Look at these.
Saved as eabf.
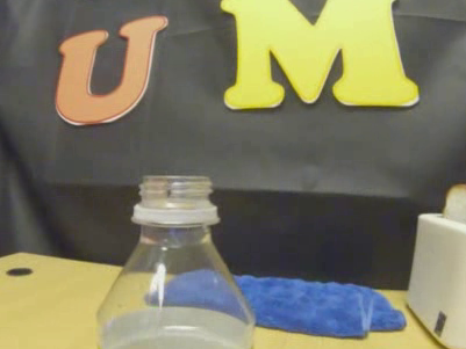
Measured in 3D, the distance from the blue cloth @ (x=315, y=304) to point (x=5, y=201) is 36.5 in.
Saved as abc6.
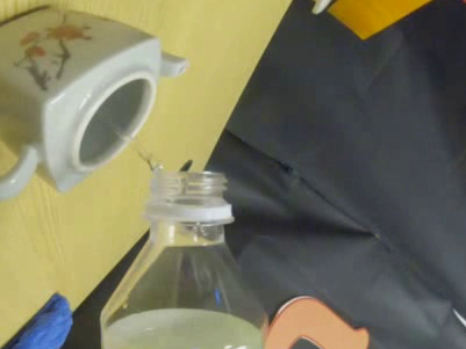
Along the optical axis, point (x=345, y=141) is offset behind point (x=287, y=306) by 8.6 in.
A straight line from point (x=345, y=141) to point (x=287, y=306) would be 21.5 in long.
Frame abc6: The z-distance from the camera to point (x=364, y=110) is 37.6 in.
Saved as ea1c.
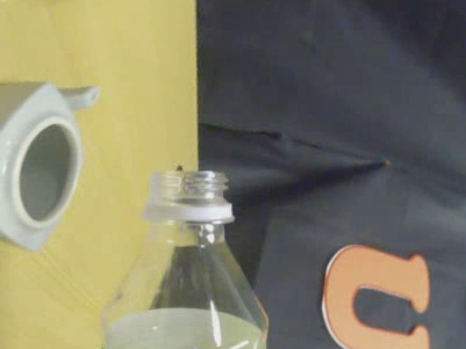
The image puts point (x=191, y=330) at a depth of 4.2 in.
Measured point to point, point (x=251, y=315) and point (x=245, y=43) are 37.1 in apart.
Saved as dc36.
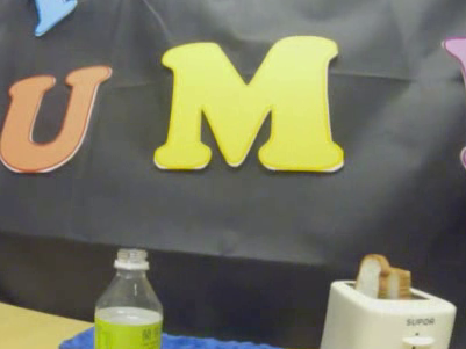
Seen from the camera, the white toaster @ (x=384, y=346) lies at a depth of 13.4 in.
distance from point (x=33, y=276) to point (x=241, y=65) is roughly 28.1 in
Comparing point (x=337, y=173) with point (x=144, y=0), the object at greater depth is point (x=144, y=0).
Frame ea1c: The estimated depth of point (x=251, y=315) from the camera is 4.7 in.
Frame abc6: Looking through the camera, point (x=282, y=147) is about 44.6 in away.
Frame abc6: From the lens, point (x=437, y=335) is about 42.6 in away.
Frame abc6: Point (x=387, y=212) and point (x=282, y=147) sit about 16.2 in from each other.
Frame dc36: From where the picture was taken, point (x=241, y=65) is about 30.0 in away.
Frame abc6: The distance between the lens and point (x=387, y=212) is 44.3 in.
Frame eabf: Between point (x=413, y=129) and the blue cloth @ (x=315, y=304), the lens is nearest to the blue cloth @ (x=315, y=304).
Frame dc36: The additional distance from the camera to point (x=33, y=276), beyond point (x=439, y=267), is 7.9 in.
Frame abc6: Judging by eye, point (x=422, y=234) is 43.9 in from the camera.
